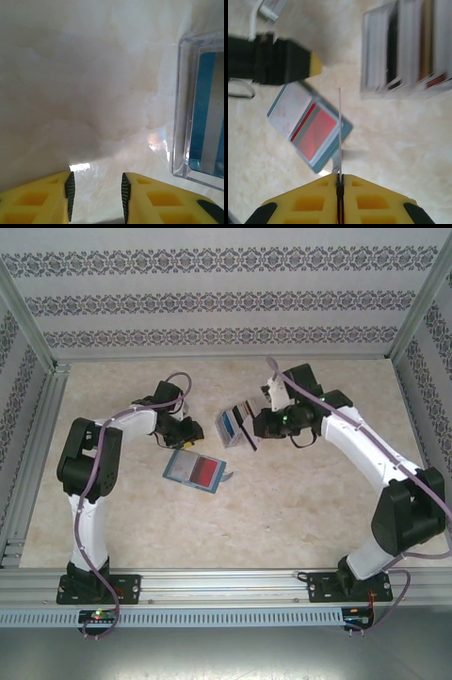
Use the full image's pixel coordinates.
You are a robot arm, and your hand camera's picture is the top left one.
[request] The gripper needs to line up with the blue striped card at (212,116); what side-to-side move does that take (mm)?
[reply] right: 76 mm
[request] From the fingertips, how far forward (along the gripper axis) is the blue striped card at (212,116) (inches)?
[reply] approximately 1.5 in
